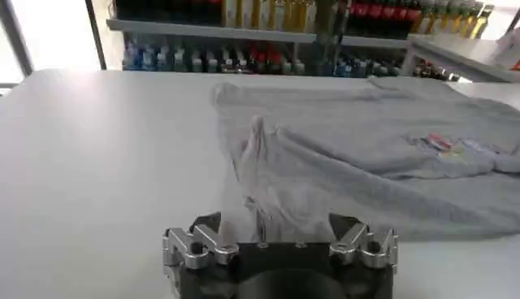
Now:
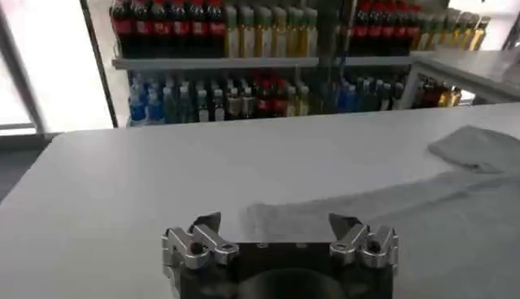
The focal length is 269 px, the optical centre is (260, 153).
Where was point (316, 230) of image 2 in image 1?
[273, 162]
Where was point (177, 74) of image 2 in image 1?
[174, 41]
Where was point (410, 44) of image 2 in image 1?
[410, 27]
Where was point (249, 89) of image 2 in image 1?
[244, 62]
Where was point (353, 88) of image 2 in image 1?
[349, 69]
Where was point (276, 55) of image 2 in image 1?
[273, 28]
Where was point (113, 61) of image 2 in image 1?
[107, 21]
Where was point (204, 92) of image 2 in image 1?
[199, 61]
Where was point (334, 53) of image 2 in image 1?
[331, 31]
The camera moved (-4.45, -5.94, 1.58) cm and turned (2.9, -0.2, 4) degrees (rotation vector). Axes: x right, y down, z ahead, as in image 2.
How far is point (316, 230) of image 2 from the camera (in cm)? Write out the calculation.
Same point in image 1: (273, 162)
Lens distortion: small
With the camera's turn undone = (273, 162) rotated by (-2.9, 0.2, -4) degrees = (275, 175)
Parallax in y = 175 - 230 = -55 px
Pixels from centre = 175 - 153 = 22 px
Depth = (focal length * move down - pixels from centre * move ahead) / parallax = (269 * (-5.94) - 22 * 1.58) / (-55) = (-1597.86 - 34.76) / (-55) = -1632.62 / (-55) = 29.7 cm
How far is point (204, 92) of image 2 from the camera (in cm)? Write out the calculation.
Same point in image 1: (199, 61)
Lens distortion: small
With the camera's turn undone = (199, 61) rotated by (-2.9, 0.2, -4) degrees = (195, 80)
Parallax in y = 80 - 92 = -12 px
Pixels from centre = 80 - 153 = -73 px
Depth = (focal length * move down - pixels from centre * move ahead) / parallax = (269 * (-5.94) - (-73) * 1.58) / (-12) = (-1597.86 - (-115.34)) / (-12) = -1482.52 / (-12) = 123.5 cm
